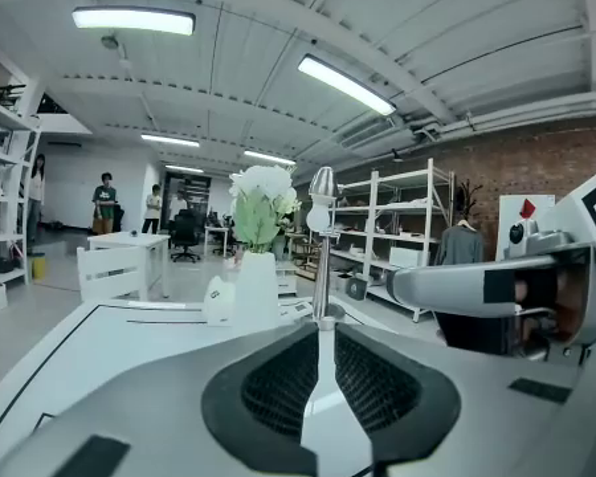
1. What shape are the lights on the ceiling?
Long and rectangular
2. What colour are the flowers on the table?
The flowers are white with green leaves.
3. Is the separation between pixel (159, 126) and the camera under 7.3 meters? True or false?
True
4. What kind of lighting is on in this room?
Bright white ceiling lights
